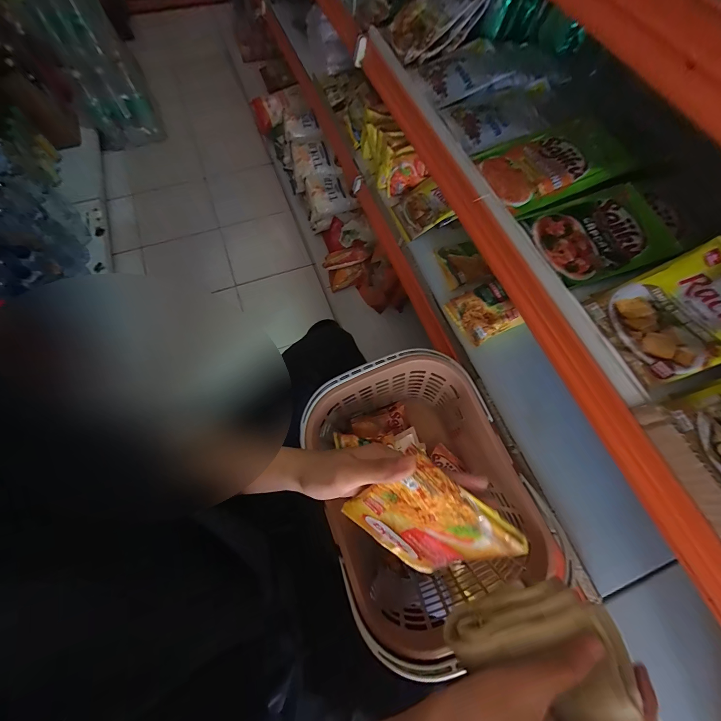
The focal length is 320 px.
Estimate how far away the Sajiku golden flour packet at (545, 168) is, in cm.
38.5
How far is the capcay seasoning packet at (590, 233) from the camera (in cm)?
35.0
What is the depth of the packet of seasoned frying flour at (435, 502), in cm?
26.8
